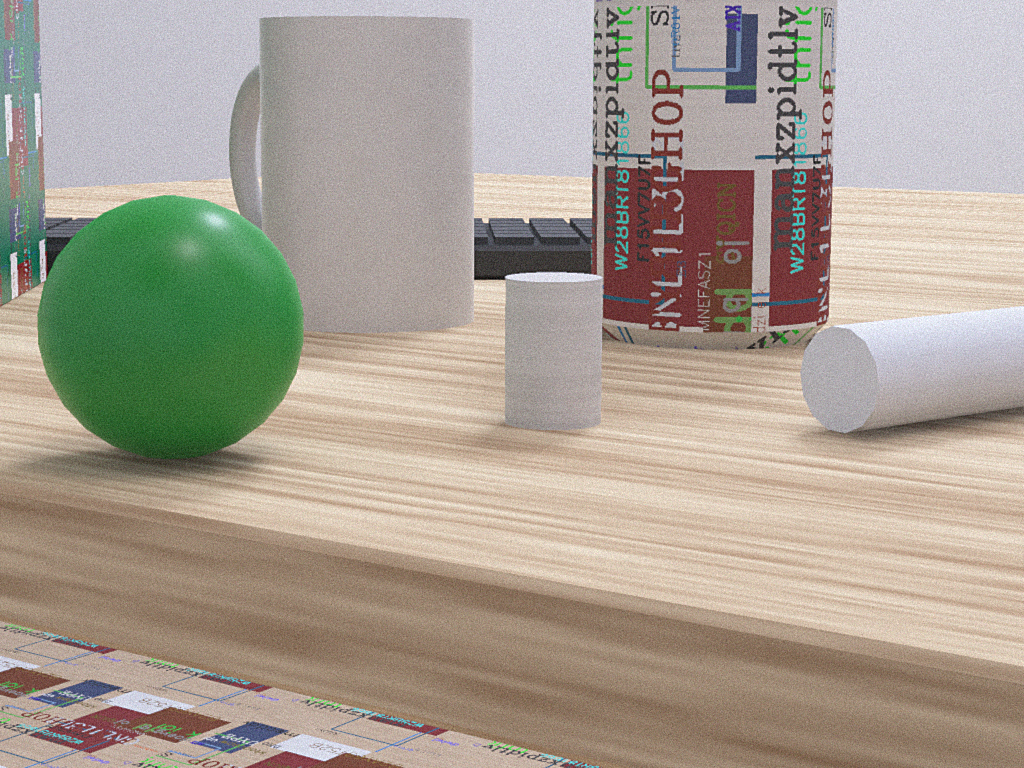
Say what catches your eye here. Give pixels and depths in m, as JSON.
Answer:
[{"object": "mug", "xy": [364, 166], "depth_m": 0.634}]

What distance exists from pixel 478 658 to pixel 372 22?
335mm

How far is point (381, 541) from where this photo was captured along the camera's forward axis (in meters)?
0.35

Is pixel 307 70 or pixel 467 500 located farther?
pixel 307 70

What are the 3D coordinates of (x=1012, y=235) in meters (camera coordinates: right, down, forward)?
(0.265, -0.079, 1.050)

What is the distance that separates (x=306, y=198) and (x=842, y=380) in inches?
9.42

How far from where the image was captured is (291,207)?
0.65 m

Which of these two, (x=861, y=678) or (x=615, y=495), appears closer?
(x=861, y=678)

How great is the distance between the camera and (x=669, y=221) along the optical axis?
598mm

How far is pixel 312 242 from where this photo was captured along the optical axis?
0.64m

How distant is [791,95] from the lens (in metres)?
0.59

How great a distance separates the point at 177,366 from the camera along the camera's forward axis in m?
0.40

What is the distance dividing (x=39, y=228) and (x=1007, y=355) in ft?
1.43

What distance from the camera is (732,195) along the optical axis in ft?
1.95

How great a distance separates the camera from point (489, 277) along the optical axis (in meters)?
0.81

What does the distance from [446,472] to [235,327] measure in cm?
5.4

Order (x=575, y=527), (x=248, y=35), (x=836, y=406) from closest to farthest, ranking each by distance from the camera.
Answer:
(x=575, y=527), (x=836, y=406), (x=248, y=35)

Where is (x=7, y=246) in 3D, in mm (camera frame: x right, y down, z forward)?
(-183, -50, 721)
